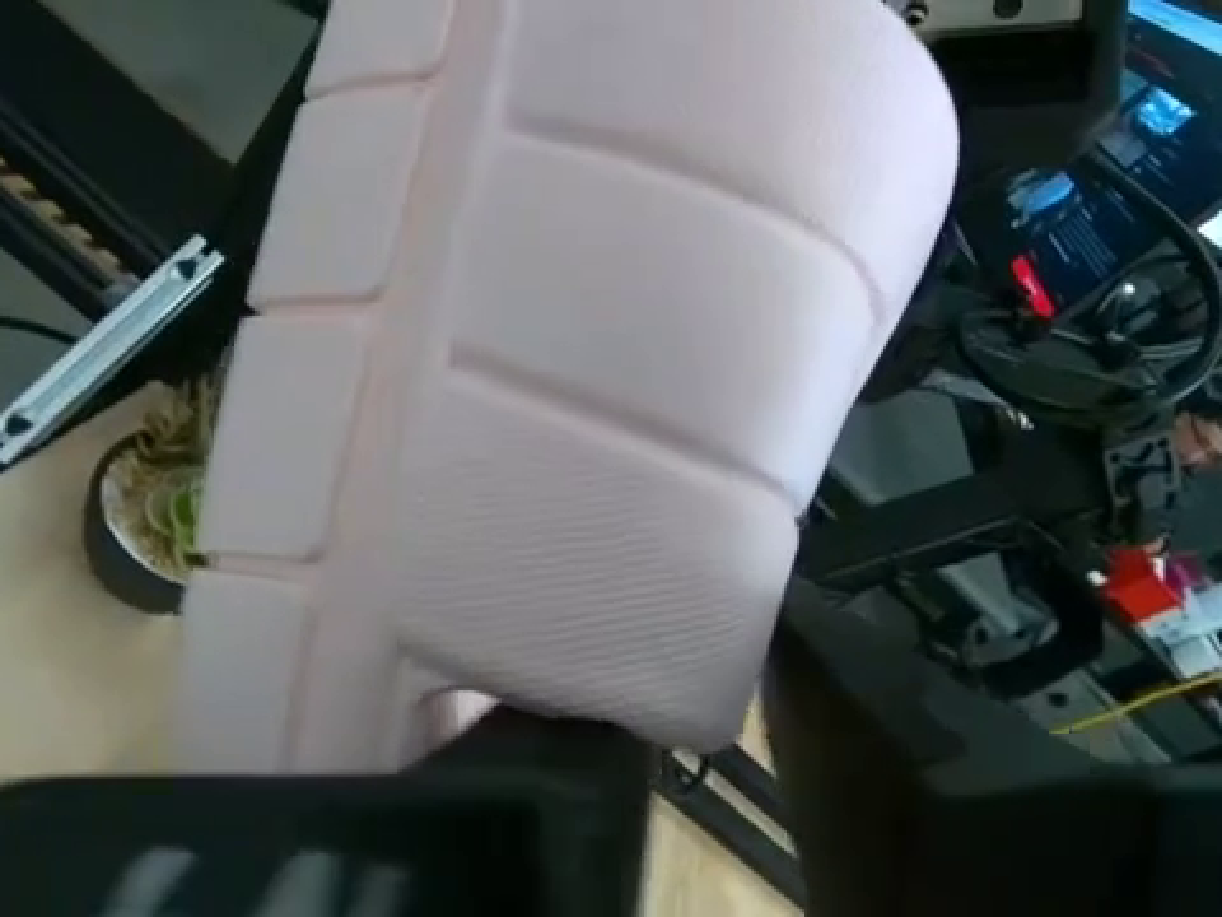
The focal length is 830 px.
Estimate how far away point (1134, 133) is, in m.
0.85
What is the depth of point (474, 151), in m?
0.08
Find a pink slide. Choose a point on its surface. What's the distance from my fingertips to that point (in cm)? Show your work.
Where the fingertips would meet: at (718, 601), depth ≈ 10.9 cm
Pink slide: at (612, 194), depth ≈ 7.9 cm
Ahead = object depth − fingertip depth = 7.9 − 10.9 = -3.0 cm
Right of the fingertips ≈ -1.3 cm
Down from the fingertips ≈ -4.4 cm
Straight-line distance = √(ahead² + right² + down²) = √((-3.0)² + (-1.3)² + (-4.4)²) = 5.5 cm
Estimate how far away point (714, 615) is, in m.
0.08
